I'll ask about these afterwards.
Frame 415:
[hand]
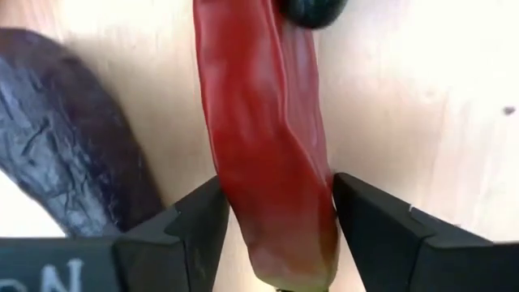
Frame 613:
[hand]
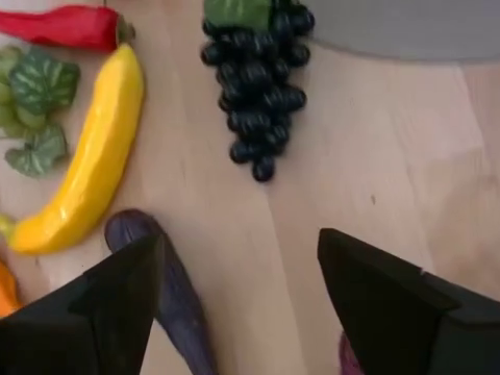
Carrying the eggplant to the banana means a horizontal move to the left in the frame.
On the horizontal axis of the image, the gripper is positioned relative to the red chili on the right.
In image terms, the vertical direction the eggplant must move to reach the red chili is up.
